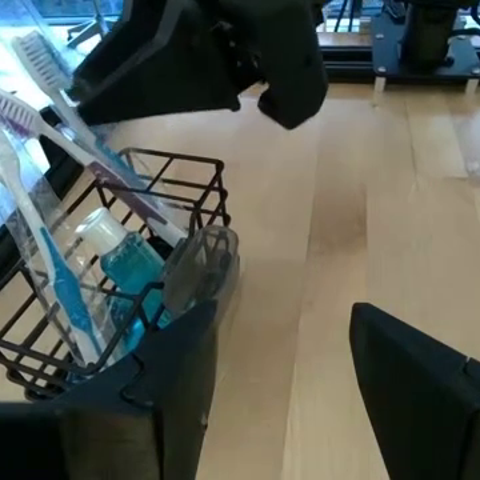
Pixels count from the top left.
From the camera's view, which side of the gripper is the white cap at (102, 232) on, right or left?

left

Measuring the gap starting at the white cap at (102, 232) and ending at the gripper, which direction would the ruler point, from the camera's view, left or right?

right

